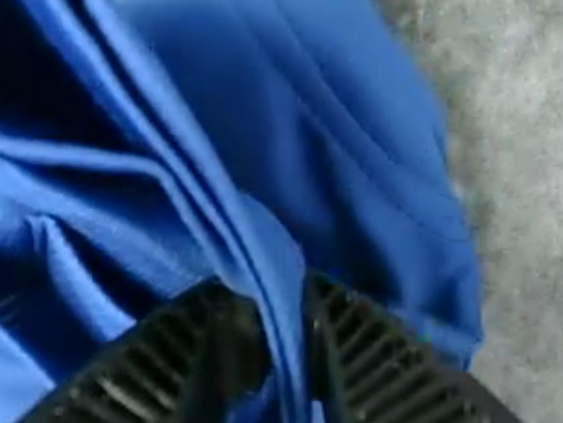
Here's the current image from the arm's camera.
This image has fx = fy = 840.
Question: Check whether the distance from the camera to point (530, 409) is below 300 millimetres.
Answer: Yes

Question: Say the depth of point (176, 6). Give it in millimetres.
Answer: I'd estimate 167 millimetres.

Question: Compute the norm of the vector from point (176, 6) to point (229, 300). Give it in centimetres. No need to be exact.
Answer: That's roughly 7 centimetres.

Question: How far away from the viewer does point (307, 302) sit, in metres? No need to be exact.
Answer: About 0.12 metres.

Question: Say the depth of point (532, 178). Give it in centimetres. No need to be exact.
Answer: Roughly 19 centimetres from the viewpoint.

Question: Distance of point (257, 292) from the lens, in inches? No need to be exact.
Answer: The camera is 5 inches from point (257, 292).

